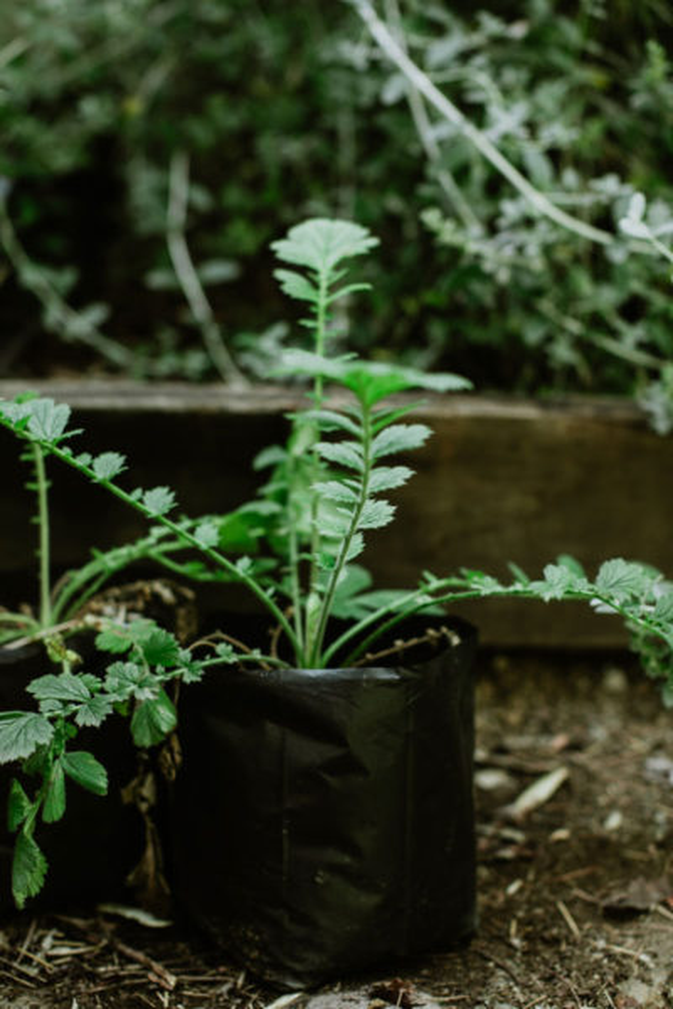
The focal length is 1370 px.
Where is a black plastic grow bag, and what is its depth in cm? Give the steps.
Pixel: (328, 813)
Endpoints: (241, 961), (453, 621)
Apparent size = √((453 - 241)² + (961 - 621)²) = 401 px
True size ≈ 20.4 cm
Depth = focal length × true size / apparent size = 1370 × 20.4 / 401 = 69.7 cm
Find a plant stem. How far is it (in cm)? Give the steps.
Pixel: (317, 461)
Endpoints: (310, 663), (323, 273)
Apparent size = √((323 - 310)² + (663 - 273)²) = 390 px
True size ≈ 20.3 cm
Depth = focal length × true size / apparent size = 1370 × 20.3 / 390 = 71.3 cm
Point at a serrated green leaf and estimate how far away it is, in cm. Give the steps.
Pixel: (323, 244)
Endpoints: (273, 249), (377, 239)
Apparent size = √((377 - 273)² + (249 - 239)²) = 104 px
True size ≈ 5.4 cm
Depth = focal length × true size / apparent size = 1370 × 5.4 / 104 = 71.1 cm
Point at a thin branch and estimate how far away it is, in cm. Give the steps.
Pixel: (192, 274)
Endpoints: (174, 153), (233, 385)
Apparent size = √((233 - 174)² + (385 - 153)²) = 239 px
True size ≈ 20.0 cm
Depth = focal length × true size / apparent size = 1370 × 20.0 / 239 = 114.6 cm
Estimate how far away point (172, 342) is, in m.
1.161
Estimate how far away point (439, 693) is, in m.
0.711
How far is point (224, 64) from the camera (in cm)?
122.3
